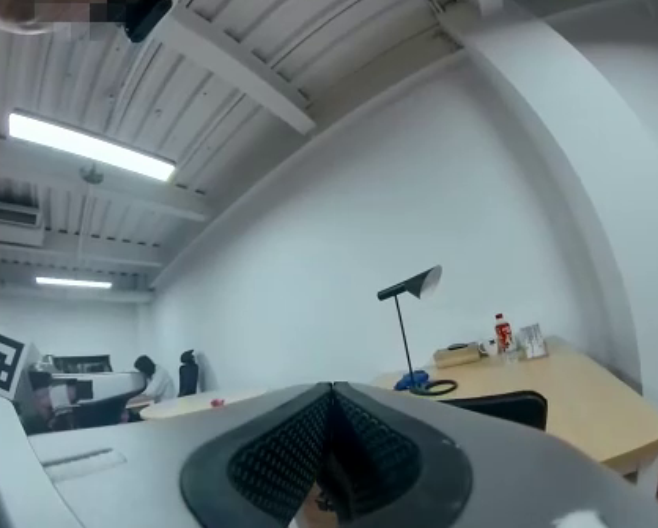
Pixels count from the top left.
Distance of the spot at (293, 171) from camera < 1m? Write 1 for yes and 0 for no.
0
distance camera the spot at (241, 363)
Somewhere near 2.3m.
Is the spot at (328, 65) less than 1m from the camera? Write 1 for yes and 0 for no.
0
I need to know: is the spot at (151, 268) over 7.6m from the camera? Write 1 for yes and 0 for no.
0
Guess how far the spot at (438, 71) is from the lens.
The depth is 1.4m.
hey which is further back, the spot at (372, 136) or the spot at (468, 364)
It's the spot at (372, 136).
Estimate the true distance between the spot at (151, 268) and the spot at (372, 136).
Around 4.8m.
What is the true 3D distance from the spot at (438, 71) to the spot at (241, 363)?
I get 3.2m.
